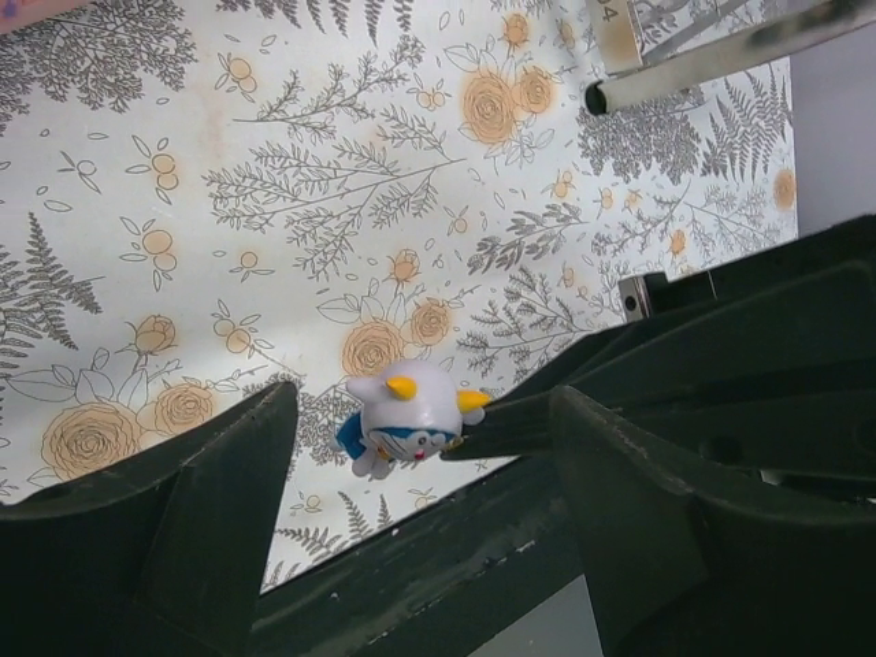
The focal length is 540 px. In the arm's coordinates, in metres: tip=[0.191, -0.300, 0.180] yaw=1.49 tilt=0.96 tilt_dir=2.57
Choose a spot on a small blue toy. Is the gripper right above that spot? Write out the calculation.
Small blue toy: pixel (415, 411)
Where the gripper would land: (259, 350)
Error right in the picture ≈ -0.007 m (measured parallel to the ground, though from here the point appears right of the landing spot)
Error up in the picture ≈ -0.002 m
Picture right, in the arm's axes = (cos(yaw), sin(yaw)) = (cos(1.49), sin(1.49)) = (0.081, 0.997)
Picture up, in the arm's axes = (-sin(yaw), cos(yaw)) = (-0.997, 0.081)
Move = error right × picture right + error up × picture up = -0.007 × (0.081, 0.997) + (-0.002) × (-0.997, 0.081) = (0.001, -0.007) m
New position = tip + move = (0.191, -0.300) + (0.001, -0.007) = (0.192, -0.307) m
Distance to move = √(0.001² + (-0.007)²) = 0.007 m
Lined up (within 0.02 m)? 0.007 < 0.02, so yes
